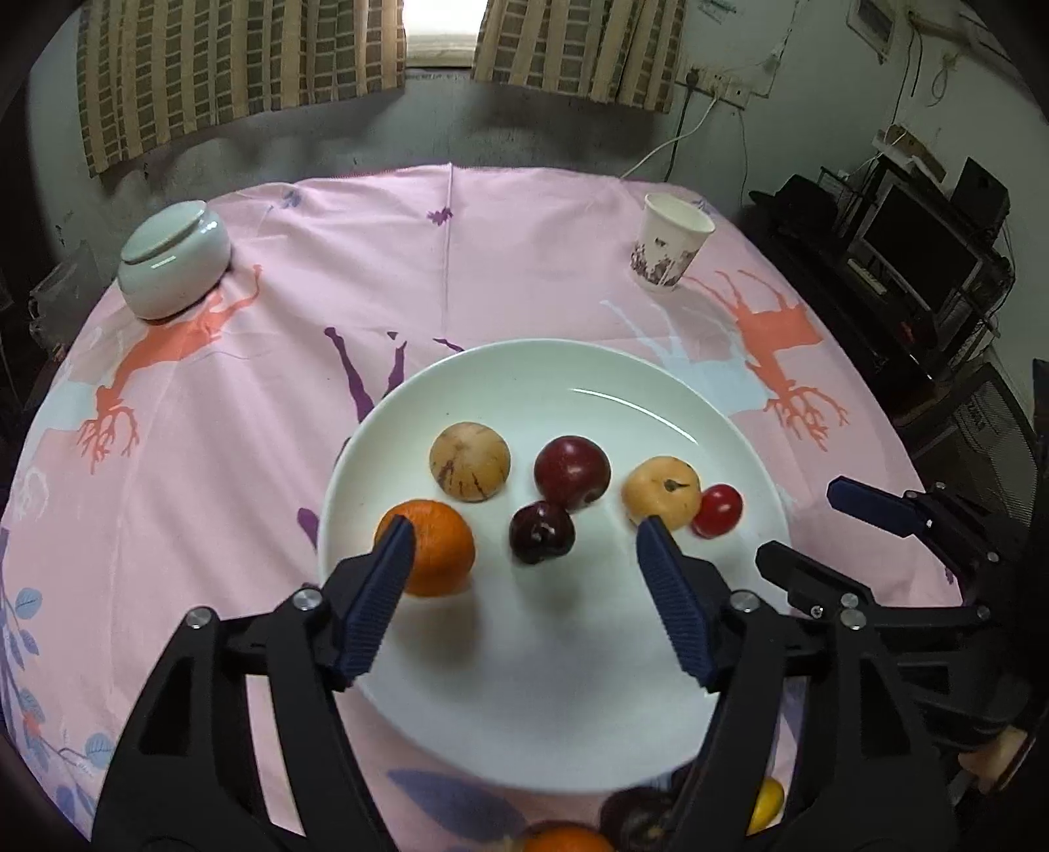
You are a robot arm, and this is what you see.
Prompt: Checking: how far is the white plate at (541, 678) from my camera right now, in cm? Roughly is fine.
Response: 17 cm from the camera.

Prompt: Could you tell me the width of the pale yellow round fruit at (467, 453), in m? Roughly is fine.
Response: 0.04 m or so.

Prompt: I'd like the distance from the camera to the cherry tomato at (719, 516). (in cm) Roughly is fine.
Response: I'd say 21 cm.

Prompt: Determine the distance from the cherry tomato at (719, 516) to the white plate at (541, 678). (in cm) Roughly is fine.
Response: About 13 cm apart.

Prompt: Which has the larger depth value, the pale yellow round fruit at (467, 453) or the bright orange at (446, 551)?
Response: My answer is the pale yellow round fruit.

